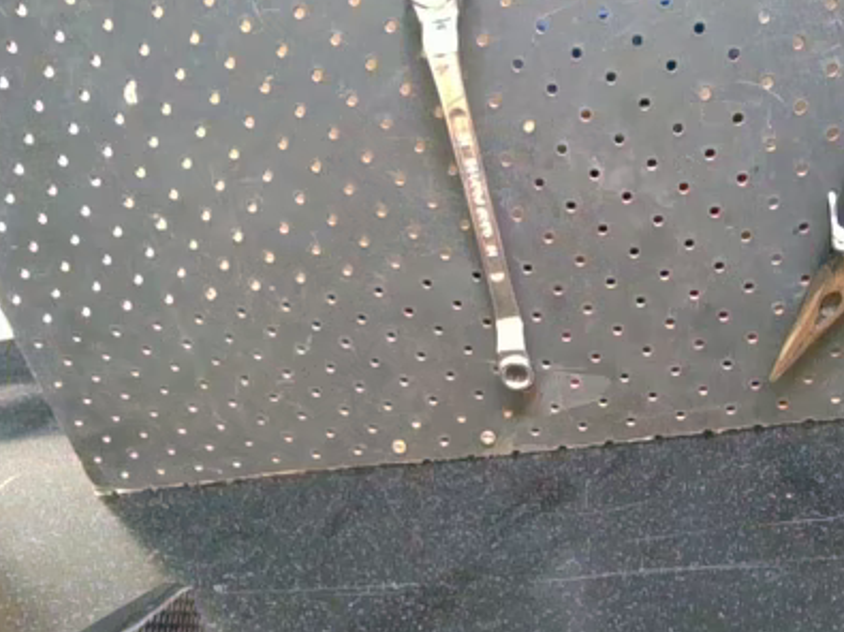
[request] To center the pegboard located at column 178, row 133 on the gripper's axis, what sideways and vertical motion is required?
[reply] Left: 18.1 cm, then up: 2.8 cm
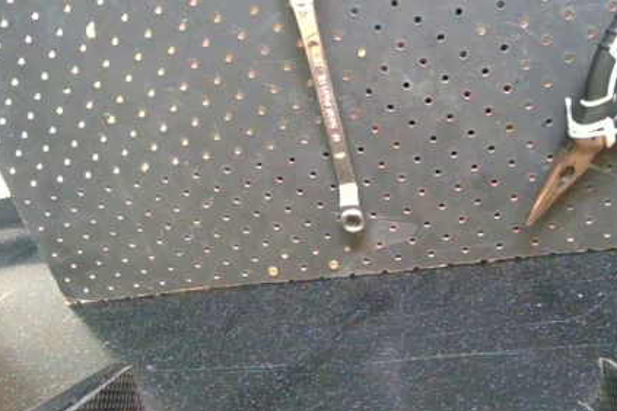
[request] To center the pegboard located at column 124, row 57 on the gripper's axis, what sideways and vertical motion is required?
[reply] Left: 18.0 cm, then up: 2.7 cm
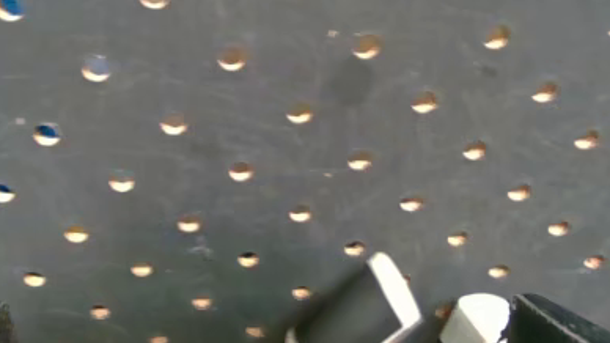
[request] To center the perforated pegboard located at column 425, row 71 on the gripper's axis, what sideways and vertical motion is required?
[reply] Right: 3.4 cm, then up: 4.1 cm
